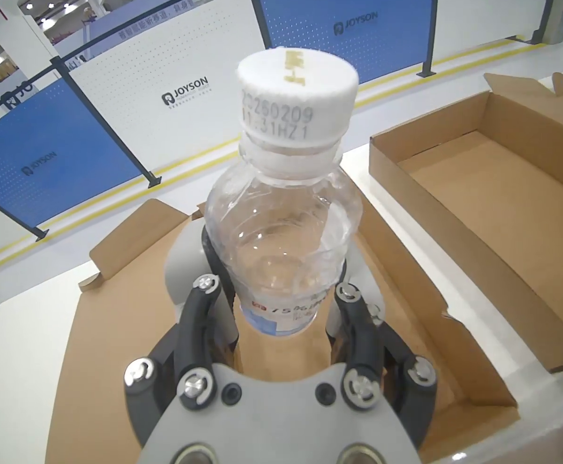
### how far between pixel (39,235) and pixel (400,319)
Report lengths in m.
3.53

### In this image, which is closer: pixel (308,390) or pixel (400,319)?
pixel (308,390)

### What depth would a depth sensor at the camera report for pixel (94,147) (m)?
1.90

### Pixel (78,27) or pixel (39,235), farther from camera?
pixel (39,235)

